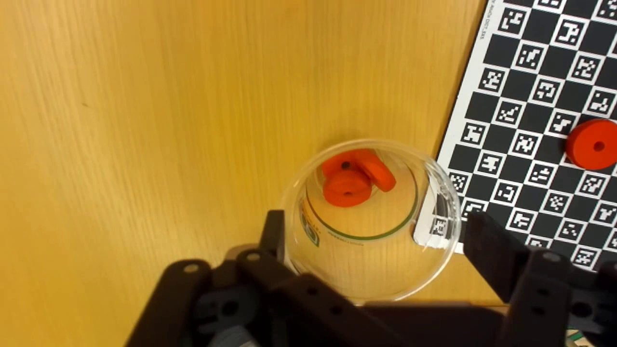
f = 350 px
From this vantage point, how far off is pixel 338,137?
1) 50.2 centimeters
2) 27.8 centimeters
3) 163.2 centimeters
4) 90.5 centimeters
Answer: 2)
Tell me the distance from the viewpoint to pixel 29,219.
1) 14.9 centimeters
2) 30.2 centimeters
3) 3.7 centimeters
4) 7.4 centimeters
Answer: 2)
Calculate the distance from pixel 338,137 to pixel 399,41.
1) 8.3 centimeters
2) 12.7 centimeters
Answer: 1)
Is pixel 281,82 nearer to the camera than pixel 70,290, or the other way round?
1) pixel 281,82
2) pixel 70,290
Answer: 1)
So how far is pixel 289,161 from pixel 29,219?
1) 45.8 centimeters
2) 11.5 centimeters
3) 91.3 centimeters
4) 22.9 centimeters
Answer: 4)
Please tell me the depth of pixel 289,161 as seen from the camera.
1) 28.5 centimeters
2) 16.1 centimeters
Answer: 1)
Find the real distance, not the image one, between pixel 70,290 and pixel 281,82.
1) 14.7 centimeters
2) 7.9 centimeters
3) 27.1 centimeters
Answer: 3)
